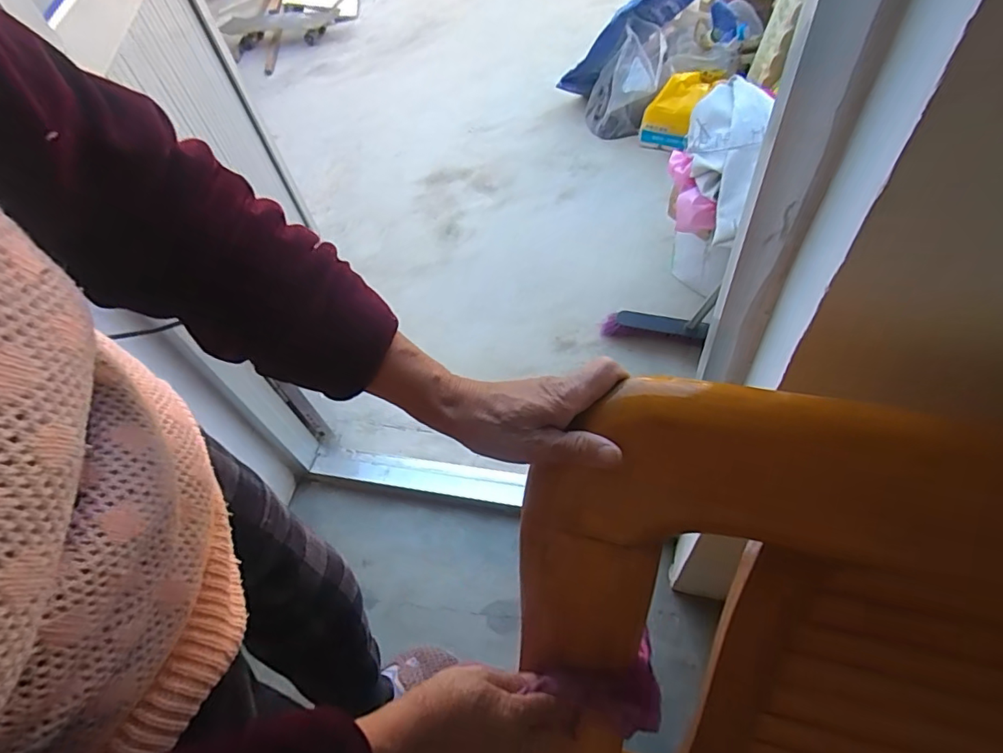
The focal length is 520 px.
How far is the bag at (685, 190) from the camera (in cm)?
124.8
